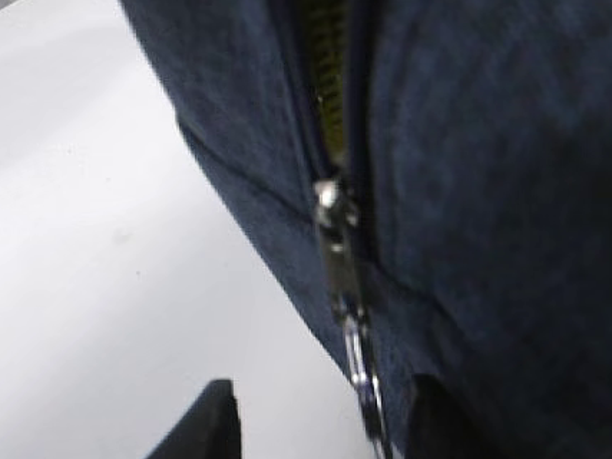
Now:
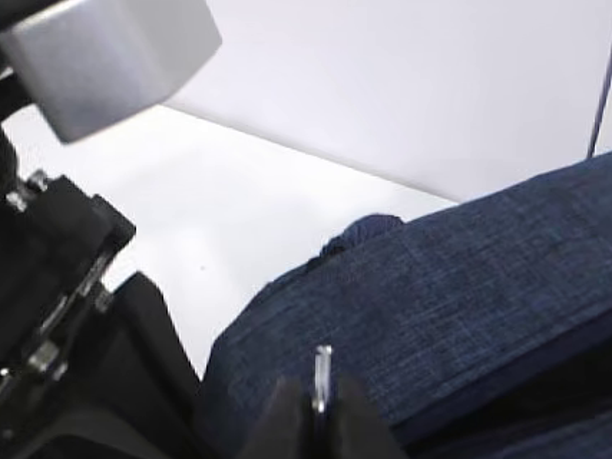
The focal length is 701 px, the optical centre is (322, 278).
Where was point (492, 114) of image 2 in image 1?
out of view
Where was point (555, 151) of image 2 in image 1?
out of view
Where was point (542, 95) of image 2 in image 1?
out of view
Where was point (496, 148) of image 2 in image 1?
out of view
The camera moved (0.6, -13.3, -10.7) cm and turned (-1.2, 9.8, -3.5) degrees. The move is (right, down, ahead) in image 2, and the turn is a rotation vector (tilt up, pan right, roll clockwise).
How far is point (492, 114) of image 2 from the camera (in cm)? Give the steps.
In image 1: out of view, so can't triangulate
Estimated depth ≈ 45.8 cm
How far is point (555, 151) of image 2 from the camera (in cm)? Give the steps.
In image 1: out of view, so can't triangulate
Estimated depth ≈ 45.0 cm
